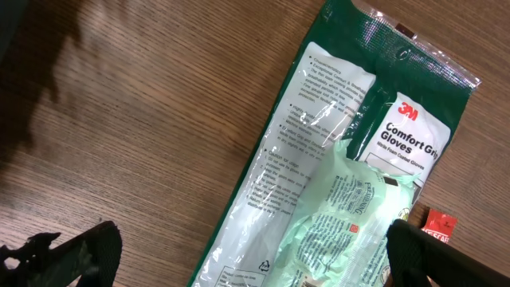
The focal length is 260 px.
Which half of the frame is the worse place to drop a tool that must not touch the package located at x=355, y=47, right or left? right
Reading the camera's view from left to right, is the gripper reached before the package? yes
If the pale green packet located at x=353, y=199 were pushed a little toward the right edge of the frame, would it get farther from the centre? yes
